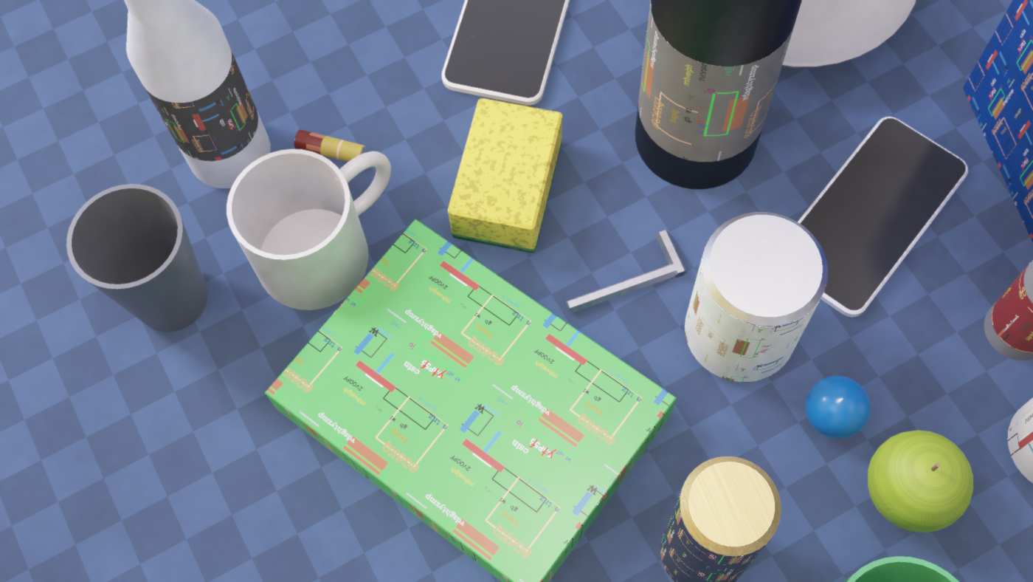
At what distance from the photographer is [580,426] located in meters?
0.752

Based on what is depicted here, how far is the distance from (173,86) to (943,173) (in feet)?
1.712

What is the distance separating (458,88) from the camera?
88.7cm

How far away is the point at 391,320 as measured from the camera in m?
0.783

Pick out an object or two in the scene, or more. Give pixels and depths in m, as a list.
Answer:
- ball [837,407]: 0.750 m
- can [720,521]: 0.628 m

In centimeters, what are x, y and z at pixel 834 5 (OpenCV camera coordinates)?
(23.9, -21.5, 90.7)

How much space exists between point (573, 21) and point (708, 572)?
0.437 metres

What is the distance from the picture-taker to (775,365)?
777 mm

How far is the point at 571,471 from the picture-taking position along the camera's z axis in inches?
29.17

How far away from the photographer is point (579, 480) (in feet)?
2.423

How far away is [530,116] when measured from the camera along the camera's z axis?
83.5cm

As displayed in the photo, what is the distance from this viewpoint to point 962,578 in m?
0.744

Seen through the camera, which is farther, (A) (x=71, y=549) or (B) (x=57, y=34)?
(B) (x=57, y=34)

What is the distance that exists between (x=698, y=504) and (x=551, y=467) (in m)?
0.133

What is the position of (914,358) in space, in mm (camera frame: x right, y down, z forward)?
(264, 45, 801)

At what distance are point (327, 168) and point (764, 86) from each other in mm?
283

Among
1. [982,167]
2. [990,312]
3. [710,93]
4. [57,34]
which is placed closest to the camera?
[710,93]

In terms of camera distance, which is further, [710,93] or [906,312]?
[906,312]
